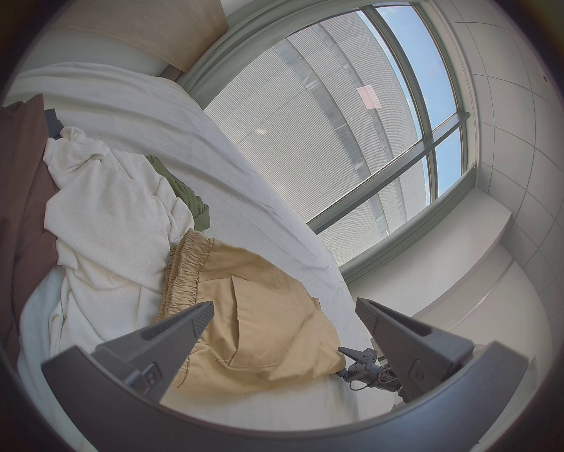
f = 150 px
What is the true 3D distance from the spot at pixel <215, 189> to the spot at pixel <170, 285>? 312 mm
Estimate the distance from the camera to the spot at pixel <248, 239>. 381 mm
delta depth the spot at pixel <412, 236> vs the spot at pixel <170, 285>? 1430 mm
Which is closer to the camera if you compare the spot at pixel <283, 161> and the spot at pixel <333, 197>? The spot at pixel <283, 161>
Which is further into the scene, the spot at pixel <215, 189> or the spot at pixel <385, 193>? The spot at pixel <385, 193>
